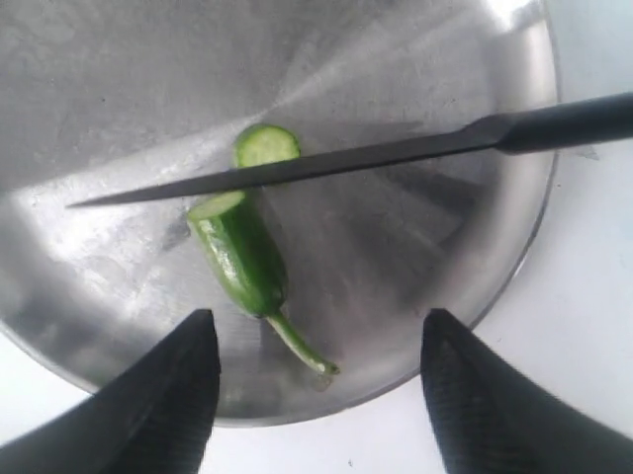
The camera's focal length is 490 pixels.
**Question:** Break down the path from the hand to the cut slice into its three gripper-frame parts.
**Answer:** Left 2.2 centimeters; up 2.9 centimeters; forward 9.4 centimeters.

